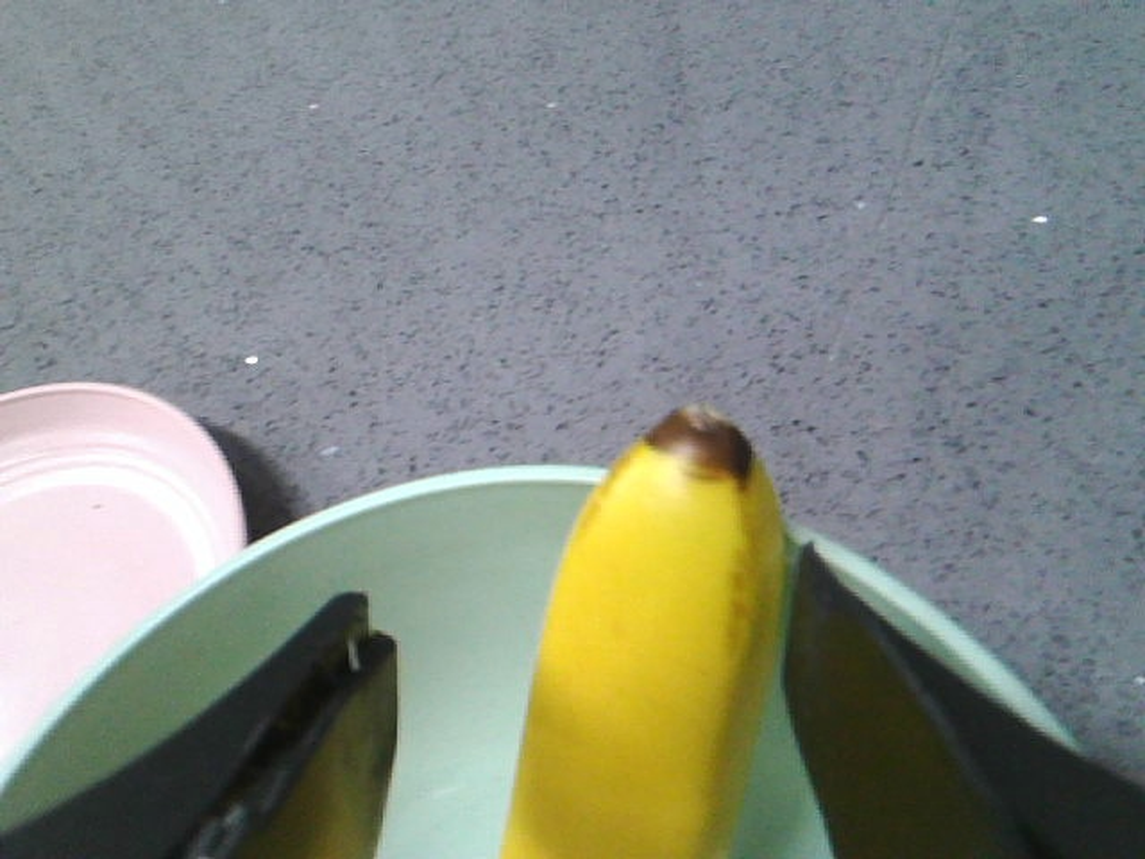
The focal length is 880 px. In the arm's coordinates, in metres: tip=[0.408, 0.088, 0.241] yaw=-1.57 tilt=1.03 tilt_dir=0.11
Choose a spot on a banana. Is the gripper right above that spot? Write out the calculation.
Banana: at (657, 657)
Where the gripper would land: (613, 700)
Offset right in the image ≈ 0.007 m
Offset up in the image ≈ 0.005 m
Image right, in the arm's axes = (cos(yaw), sin(yaw)) = (cos(-1.57), sin(-1.57)) = (0.001, -1.000)
Image up, in the arm's axes = (-sin(yaw), cos(yaw)) = (1.000, 0.001)
Move = offset right * image right + offset up * image up = 0.007 * (0.001, -1.000) + 0.005 * (1.000, 0.001) = (0.005, -0.007) m
New position = tip + move = (0.408, 0.088) + (0.005, -0.007) = (0.413, 0.081) m
Length of the move = sqrt(0.005^2 + (-0.007)^2) = 0.009 m
Lined up (within 0.02 m)? 0.009 < 0.02, so yes
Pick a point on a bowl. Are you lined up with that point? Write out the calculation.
Bowl: at (455, 553)
Where the gripper would land: (613, 700)
Offset right in the image ≈ -0.037 m
Offset up in the image ≈ 0.044 m
Image right, in the arm's axes = (cos(yaw), sin(yaw)) = (cos(-1.57), sin(-1.57)) = (0.001, -1.000)
Image up, in the arm's axes = (-sin(yaw), cos(yaw)) = (1.000, 0.001)
Move = offset right * image right + offset up * image up = -0.037 * (0.001, -1.000) + 0.044 * (1.000, 0.001) = (0.044, 0.037) m
New position = tip + move = (0.408, 0.088) + (0.044, 0.037) = (0.452, 0.125) m
Length of the move = sqrt(0.044^2 + 0.037^2) = 0.057 m
Lined up (within 0.02 m)? 0.057 >= 0.02, so no
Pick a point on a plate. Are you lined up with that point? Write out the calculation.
Plate: at (120, 509)
Where the gripper would land: (613, 700)
Offset right in the image ≈ -0.187 m
Offset up in the image ≈ 0.118 m
Image right, in the arm's axes = (cos(yaw), sin(yaw)) = (cos(-1.57), sin(-1.57)) = (0.001, -1.000)
Image up, in the arm's axes = (-sin(yaw), cos(yaw)) = (1.000, 0.001)
Move = offset right * image right + offset up * image up = -0.187 * (0.001, -1.000) + 0.118 * (1.000, 0.001) = (0.118, 0.187) m
New position = tip + move = (0.408, 0.088) + (0.118, 0.187) = (0.526, 0.275) m
Length of the move = sqrt(0.118^2 + 0.187^2) = 0.221 m
Lined up (within 0.02 m)? 0.221 >= 0.02, so no
